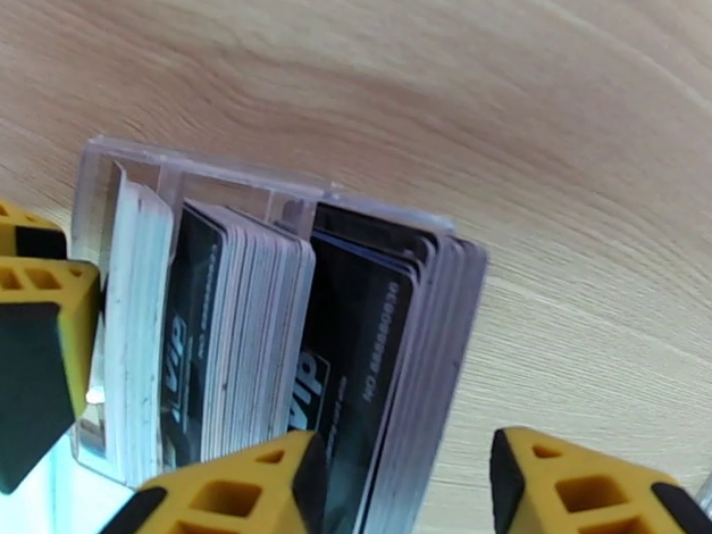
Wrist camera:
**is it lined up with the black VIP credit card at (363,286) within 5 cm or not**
yes

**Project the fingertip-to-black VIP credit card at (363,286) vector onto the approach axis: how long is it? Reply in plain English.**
2.3 cm in the pointing direction.

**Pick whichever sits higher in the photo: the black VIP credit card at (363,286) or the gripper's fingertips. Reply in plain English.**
The black VIP credit card at (363,286) is higher in the photo.

